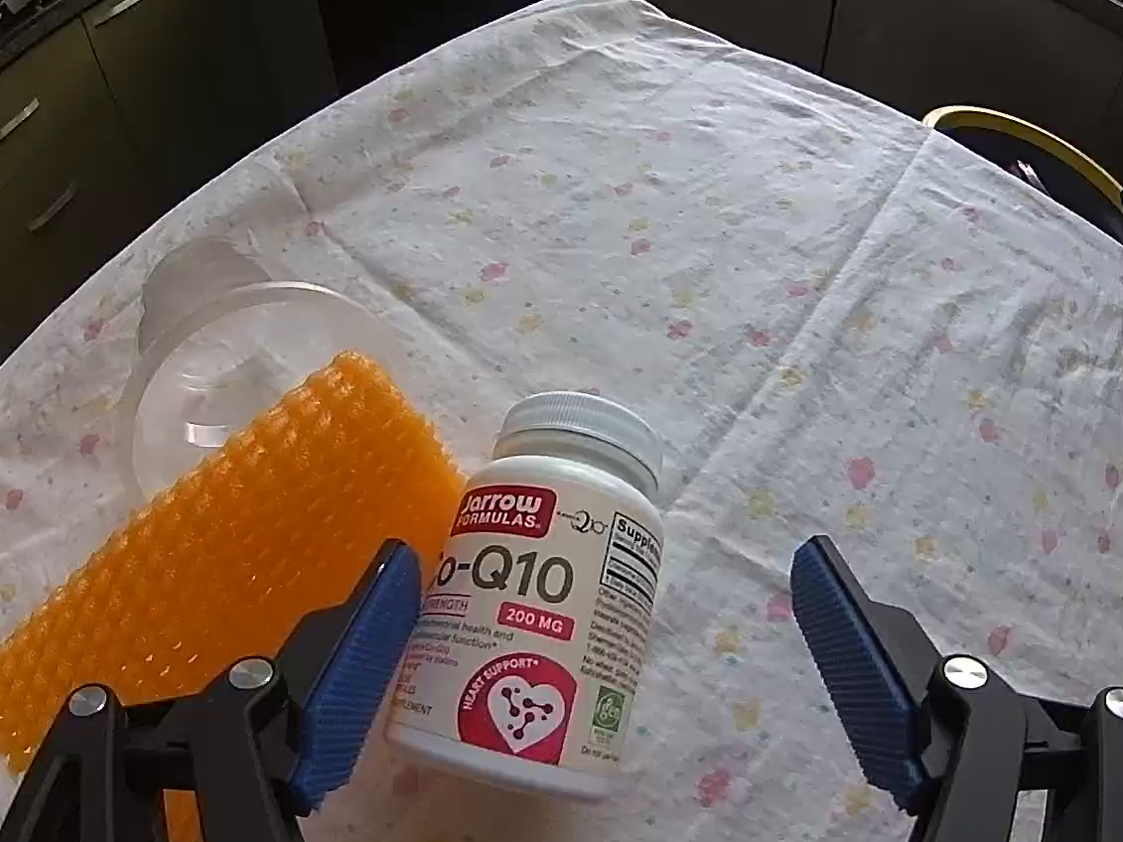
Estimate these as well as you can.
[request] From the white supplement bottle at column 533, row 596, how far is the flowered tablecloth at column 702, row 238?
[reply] The straight-line distance between the white supplement bottle and the flowered tablecloth is 16.3 centimeters.
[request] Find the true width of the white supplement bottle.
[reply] The white supplement bottle measures 4.2 centimeters across.
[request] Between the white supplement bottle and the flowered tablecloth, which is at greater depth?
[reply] Comparing the flowered tablecloth and the white supplement bottle, the more distant object is the flowered tablecloth.
